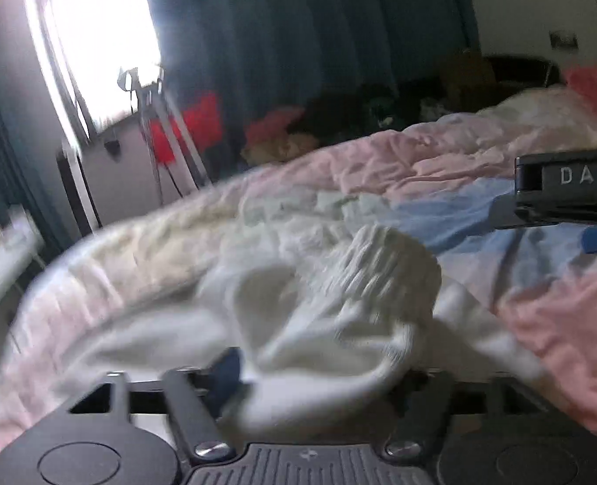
What distance separates the spot at x=454, y=153 from the camera? Measure in millimetres. -> 485 mm.
Which is closer to where the photo was taken from, the spot at x=158, y=126 or the spot at x=453, y=260? -> The spot at x=453, y=260.
Camera distance of the spot at x=114, y=147? Measure in millimetres. -> 1500 mm.
Estimate the real-world distance between the spot at x=476, y=250 and the spot at x=158, y=126. Measure in millimetres. -> 1168 mm.
Let me check the distance from the spot at x=453, y=260 to the spot at x=114, y=147. Measure in millimetres. -> 1748 mm.
What's the z-distance of the spot at x=501, y=241 from the camera? Measure in millimetres. -> 265 mm.
the spot at x=242, y=112 vs the spot at x=476, y=250, which is further away -> The spot at x=242, y=112.
Report the point-to-point distance between the spot at x=501, y=241 and the spot at x=454, y=153. Measure in millimetres. -> 273 mm.
